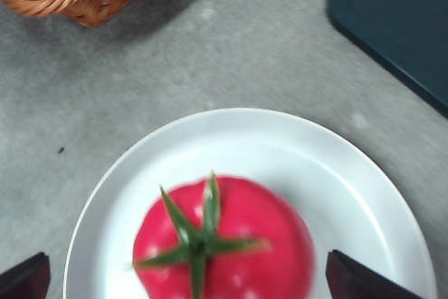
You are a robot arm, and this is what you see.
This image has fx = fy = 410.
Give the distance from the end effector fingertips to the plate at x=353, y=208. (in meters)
The gap is 0.129m.
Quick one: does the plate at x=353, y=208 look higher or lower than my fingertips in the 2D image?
In the 2D image, the plate at x=353, y=208 appears higher than the fingertips.
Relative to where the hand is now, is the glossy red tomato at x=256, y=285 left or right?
Right, that's it.
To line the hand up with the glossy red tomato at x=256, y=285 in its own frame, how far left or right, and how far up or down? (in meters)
Shift 0.026m right and 0.030m down.
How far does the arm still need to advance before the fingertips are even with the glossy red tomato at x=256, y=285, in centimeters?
Close to 3.0cm.
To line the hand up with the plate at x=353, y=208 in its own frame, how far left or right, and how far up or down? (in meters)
Move the gripper 0.087m right and 0.028m down.
